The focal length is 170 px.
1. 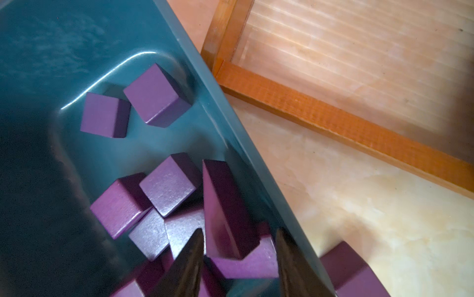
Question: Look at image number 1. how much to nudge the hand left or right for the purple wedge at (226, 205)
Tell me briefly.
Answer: It's 0.8 cm left.

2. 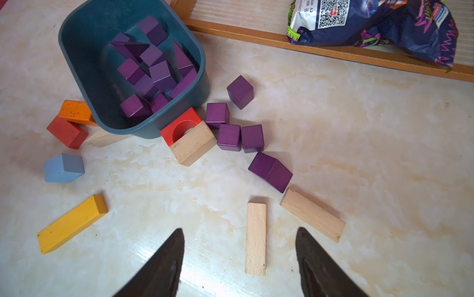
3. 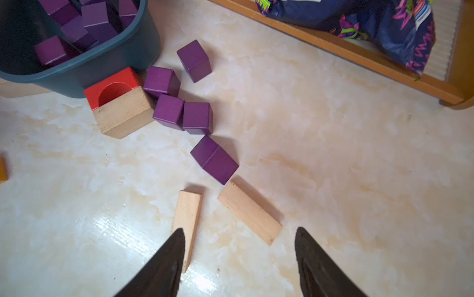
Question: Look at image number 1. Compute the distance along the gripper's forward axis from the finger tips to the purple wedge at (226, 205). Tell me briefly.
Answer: Around 1.2 cm to go.

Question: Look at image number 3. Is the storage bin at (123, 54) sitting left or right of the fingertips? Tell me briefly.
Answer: Should be left.

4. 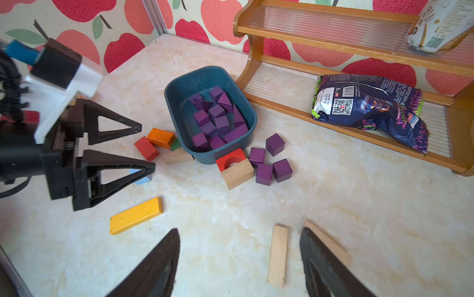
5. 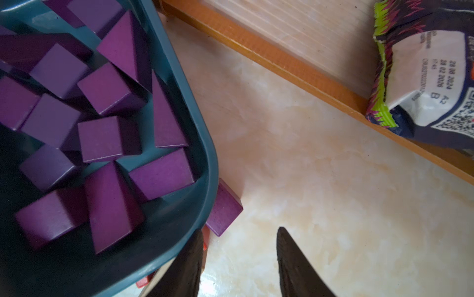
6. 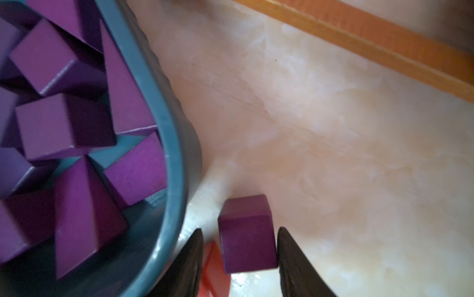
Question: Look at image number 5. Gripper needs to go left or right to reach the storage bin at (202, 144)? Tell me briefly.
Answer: Pretty sure it's left.

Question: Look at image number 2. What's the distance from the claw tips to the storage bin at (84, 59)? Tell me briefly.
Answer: The gap is 35.6 cm.

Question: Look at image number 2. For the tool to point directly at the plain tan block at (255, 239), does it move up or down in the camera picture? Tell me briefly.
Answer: The gripper should go down.

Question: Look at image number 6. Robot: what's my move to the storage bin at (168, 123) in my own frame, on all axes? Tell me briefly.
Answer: The fingertips need to go 2.2 cm left, 7.0 cm up and 1.4 cm back.

